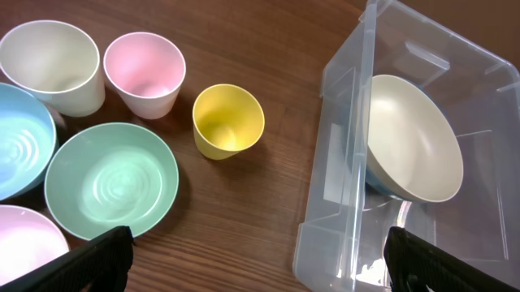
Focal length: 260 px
Q: gripper-frame offset to the pale pink bowl at (33, 242)?
A: 22.5 cm to the left, 12.8 cm down and 11.9 cm forward
Q: Sighting down the gripper, is the yellow cup at (228, 113) within 4 cm of that line?
A: no
Q: Vertically, in the gripper's view, how far is the pink cup at (145, 64) from the jaws' center line?
A: 2.3 cm up
Q: what is distance of the pink cup at (145, 64) to the camera
A: approximately 31.0 cm
Q: Could you estimate how far the light blue bowl at (28, 129) is from the fingertips of the gripper?
A: approximately 32.2 cm
